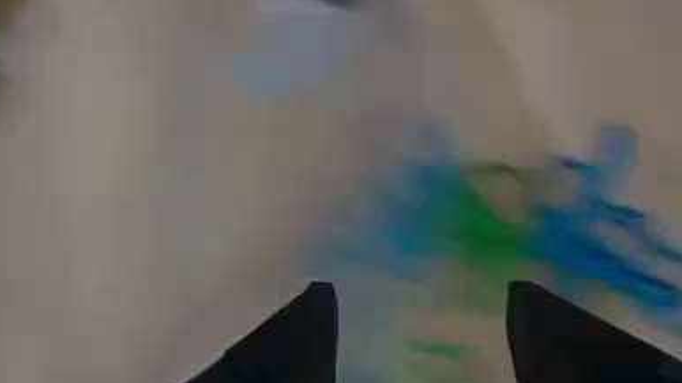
(1) Estimate depth: the spot at pixel x=94, y=315.
Solution: about 15 inches
(2) the depth at the spot at pixel x=384, y=161?
Solution: about 13 inches
(3) Between the spot at pixel x=219, y=195 and the spot at pixel x=578, y=376, which is further from where the shot was taken?
Solution: the spot at pixel x=219, y=195
(4) i need the depth for the spot at pixel x=569, y=249
Solution: about 11 inches
(5) In this image, which is closer: the spot at pixel x=288, y=210 or the spot at pixel x=75, y=22?
Solution: the spot at pixel x=288, y=210
(6) Based on this photo, what's the distance between the spot at pixel x=569, y=249 and the spot at pixel x=384, y=161?
Solution: about 5 inches
